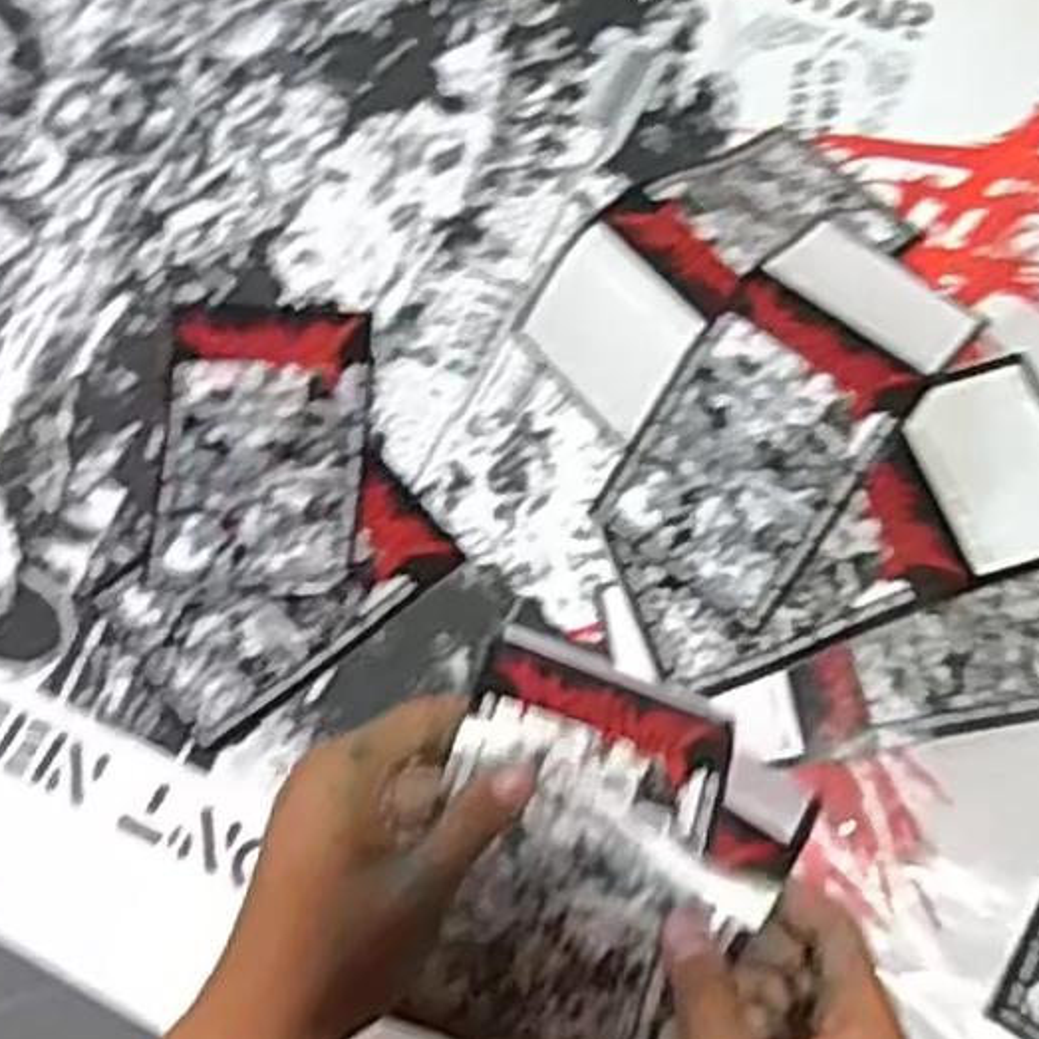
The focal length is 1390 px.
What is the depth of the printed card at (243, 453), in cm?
65.7
